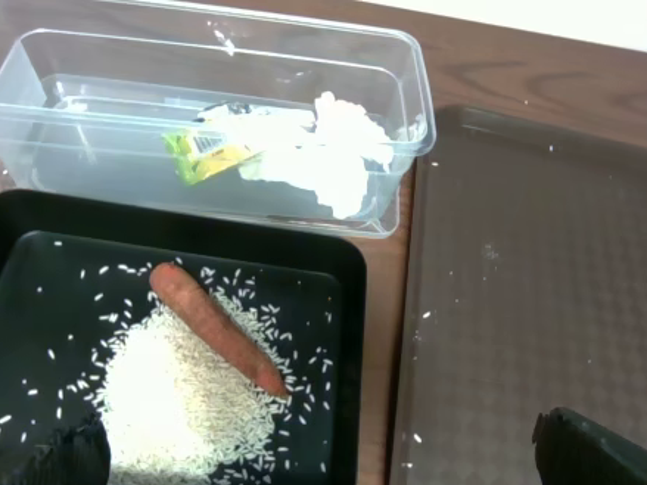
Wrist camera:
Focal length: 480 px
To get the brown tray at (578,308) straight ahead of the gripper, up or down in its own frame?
In gripper coordinates, the vertical direction toward the brown tray at (578,308) is down.
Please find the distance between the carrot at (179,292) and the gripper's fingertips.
The distance from the fingertips to the carrot at (179,292) is 24.4 cm.
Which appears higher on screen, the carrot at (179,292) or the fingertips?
The carrot at (179,292) is higher in the shot.
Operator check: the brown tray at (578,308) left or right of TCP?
With respect to the fingers, the brown tray at (578,308) is located on the right.
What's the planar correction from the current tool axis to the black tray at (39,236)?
The in-plane displacement from the gripper axis to the black tray at (39,236) amounts to 21.0 cm to the left and 6.6 cm down.
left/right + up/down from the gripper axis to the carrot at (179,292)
To line the gripper up with the carrot at (179,292) in its own frame, it should move 9.3 cm to the left and 8.5 cm down.
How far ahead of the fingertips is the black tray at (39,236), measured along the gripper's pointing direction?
The approach depth from the fingertips to the black tray at (39,236) is about 26.0 cm.
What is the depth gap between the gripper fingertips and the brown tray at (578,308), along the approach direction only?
Along the gripper's pointing direction, the brown tray at (578,308) lies ahead of the fingertips by 26.8 cm.
